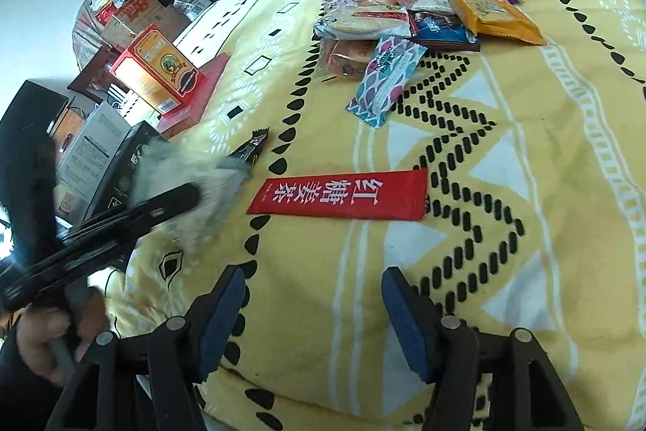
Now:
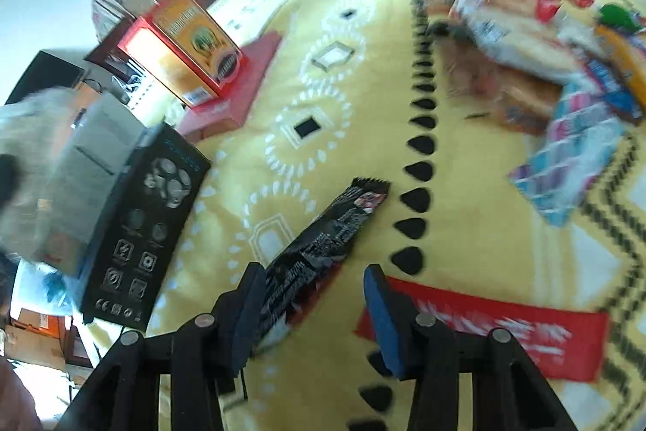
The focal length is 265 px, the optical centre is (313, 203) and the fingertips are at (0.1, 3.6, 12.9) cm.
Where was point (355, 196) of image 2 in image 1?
[251, 139]
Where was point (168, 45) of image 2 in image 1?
[145, 69]
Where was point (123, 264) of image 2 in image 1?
[113, 214]
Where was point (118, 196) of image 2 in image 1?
[112, 170]
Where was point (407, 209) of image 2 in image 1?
[282, 141]
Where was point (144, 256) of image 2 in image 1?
[127, 209]
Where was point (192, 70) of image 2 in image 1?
[162, 86]
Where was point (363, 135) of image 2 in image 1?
[264, 108]
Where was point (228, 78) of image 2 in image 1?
[188, 90]
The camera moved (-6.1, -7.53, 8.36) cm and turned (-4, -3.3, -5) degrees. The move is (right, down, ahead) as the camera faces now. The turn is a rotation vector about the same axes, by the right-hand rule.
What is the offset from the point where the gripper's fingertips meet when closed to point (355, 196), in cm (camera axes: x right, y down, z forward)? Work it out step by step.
Match in image 1: (251, 139)
Lens distortion: small
Corrected for the turn = (251, 139) rotated by (4, 3.3, 5) degrees = (272, 115)
Parallax in x = 272 - 355 = -83 px
Pixels from centre = 272 - 313 = -41 px
Depth = (focal length * move right - pixels from centre * move ahead) / parallax = (265 * (-6.1) - (-41) * 8.36) / (-83) = (-1616.5 - (-342.76)) / (-83) = -1273.74 / (-83) = 15.3 cm
Right of the camera = (x - centre x) * depth / focal length = (355 - 313) * 15.3 / 265 = 2.4 cm
Down from the camera = (y - centre y) * depth / focal length = (196 - 203) * 15.3 / 265 = -0.4 cm
From the fingertips = (right, down, depth) - fingertips = (2.4, -0.4, 15.3) - (0.1, 3.6, 12.9) = (2.3, -4.0, 2.4) cm
If I closed now, would that point be between the fingertips? no
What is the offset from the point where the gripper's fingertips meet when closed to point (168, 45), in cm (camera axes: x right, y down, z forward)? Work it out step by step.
Match in image 1: (145, 69)
Lens distortion: too large to triangulate
Depth by eye ~ 20.6 cm
Right of the camera ~ -14.9 cm
Down from the camera ~ -16.1 cm
From the fingertips = (right, down, depth) - fingertips = (-14.9, -16.1, 20.6) - (0.1, 3.6, 12.9) = (-15.0, -19.7, 7.7) cm
If I closed now, would that point be between the fingertips? no
